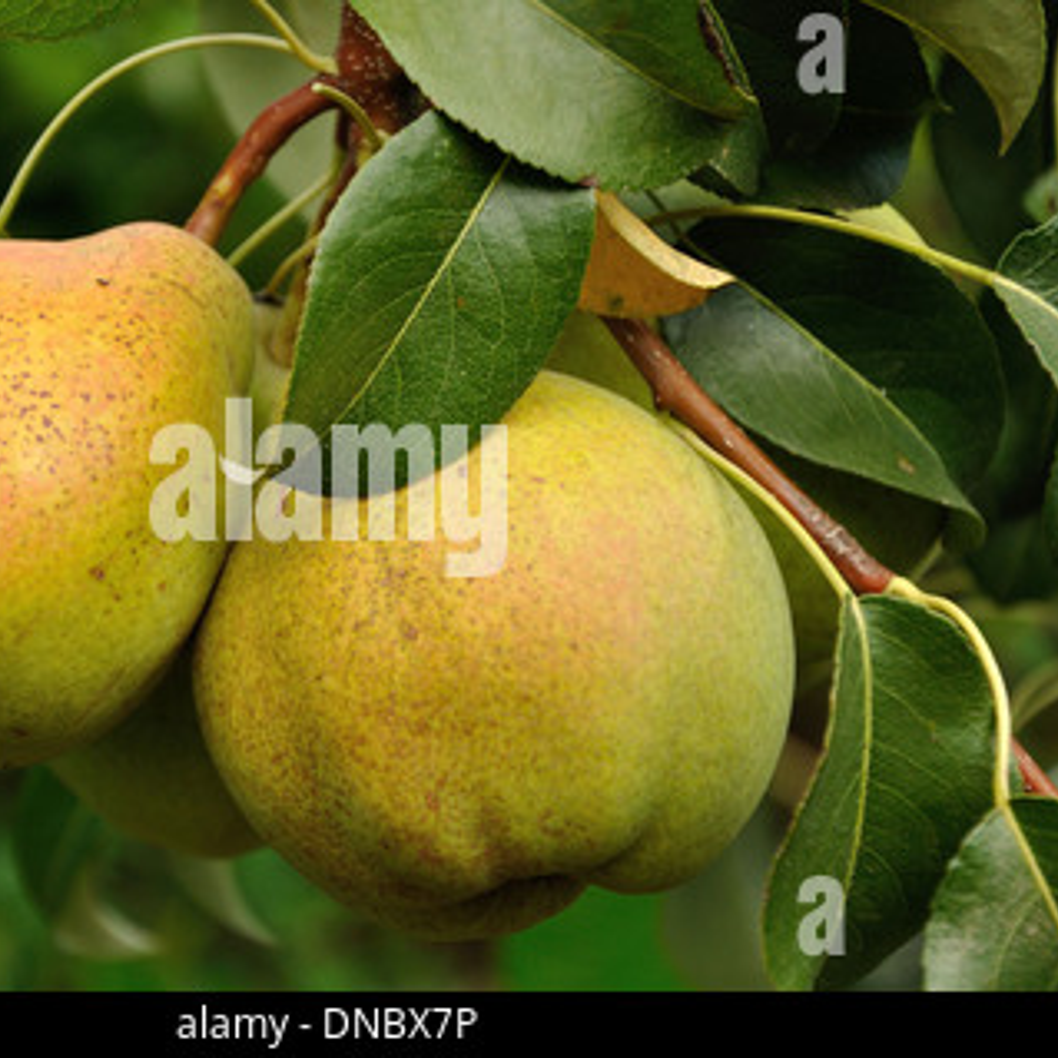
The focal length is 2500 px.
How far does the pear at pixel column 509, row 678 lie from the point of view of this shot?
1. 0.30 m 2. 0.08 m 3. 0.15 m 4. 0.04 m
1.
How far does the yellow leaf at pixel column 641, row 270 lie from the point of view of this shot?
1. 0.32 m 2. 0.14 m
1.
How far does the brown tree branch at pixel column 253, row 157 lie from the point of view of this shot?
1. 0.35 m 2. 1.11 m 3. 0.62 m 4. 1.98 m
1.
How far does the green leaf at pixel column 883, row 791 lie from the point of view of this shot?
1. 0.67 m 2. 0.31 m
2.
